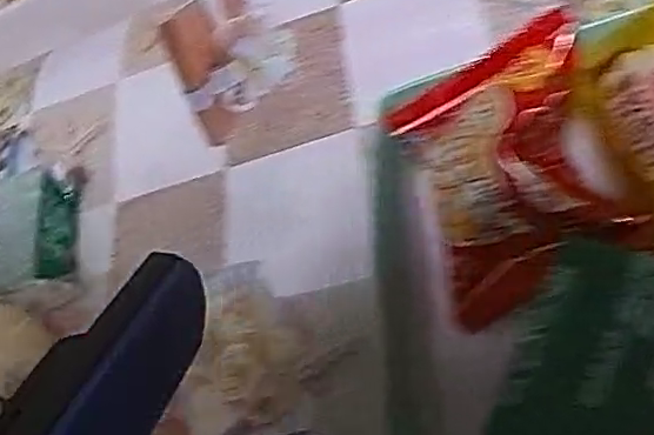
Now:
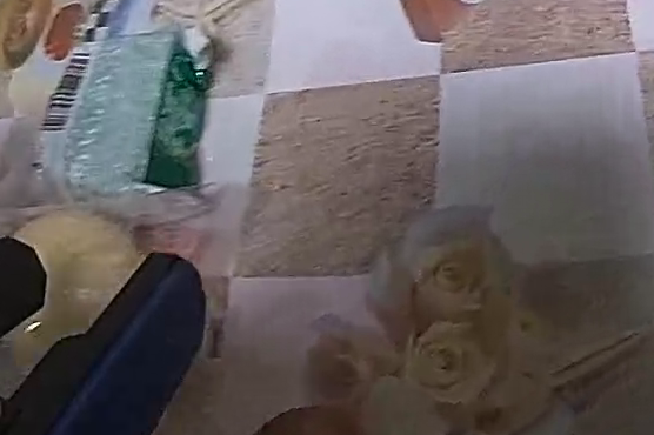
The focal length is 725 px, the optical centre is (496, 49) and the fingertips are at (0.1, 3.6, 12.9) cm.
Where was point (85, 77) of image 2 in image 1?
out of view
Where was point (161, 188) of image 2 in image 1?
[47, 280]
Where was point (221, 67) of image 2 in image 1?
[85, 188]
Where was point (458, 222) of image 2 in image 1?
[238, 275]
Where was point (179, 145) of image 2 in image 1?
[59, 249]
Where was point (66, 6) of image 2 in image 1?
out of view
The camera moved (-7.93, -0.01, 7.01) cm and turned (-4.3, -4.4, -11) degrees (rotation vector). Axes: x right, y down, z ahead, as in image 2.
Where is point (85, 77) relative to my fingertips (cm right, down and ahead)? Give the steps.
Match in image 1: out of view, so can't triangulate
Depth ≈ 21.7 cm
Right of the camera ≈ -13.9 cm
Down from the camera ≈ 0.9 cm
Offset = (right, down, depth) - fingertips = (-13.9, 0.9, 21.7) - (0.1, 3.6, 12.9) = (-14.0, -2.7, 8.8) cm
Is that point where the fingertips would close? no
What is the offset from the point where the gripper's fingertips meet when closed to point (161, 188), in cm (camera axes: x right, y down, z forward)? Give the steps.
Match in image 1: (47, 280)
Lens distortion: too large to triangulate
Depth ≈ 19.7 cm
Right of the camera ≈ -10.0 cm
Down from the camera ≈ 4.2 cm
Offset = (right, down, depth) - fingertips = (-10.0, 4.2, 19.7) - (0.1, 3.6, 12.9) = (-10.1, 0.6, 6.8) cm
Is that point where the fingertips would close? no
